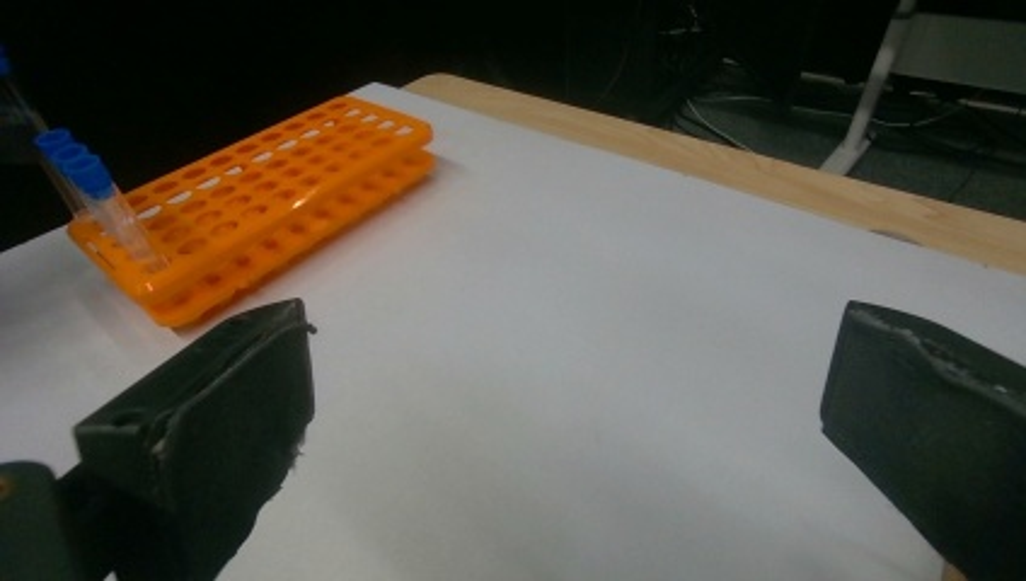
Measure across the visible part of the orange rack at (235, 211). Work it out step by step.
True span ≈ 23.8 cm
Opposite edges: (115, 281), (419, 121)
Span in the image = √((419 - 115)² + (281 - 121)²) = 344 px
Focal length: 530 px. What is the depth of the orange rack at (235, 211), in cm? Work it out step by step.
Depth = focal length · true span / span in the image = 530 · 23.8 / 344 = 36.7 cm
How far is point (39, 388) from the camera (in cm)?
31.5
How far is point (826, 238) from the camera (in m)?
0.354
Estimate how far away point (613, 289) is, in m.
0.337
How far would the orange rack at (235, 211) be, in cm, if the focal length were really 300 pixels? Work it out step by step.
Depth = focal length · true span / span in the image = 300 · 23.8 / 344 = 20.8 cm
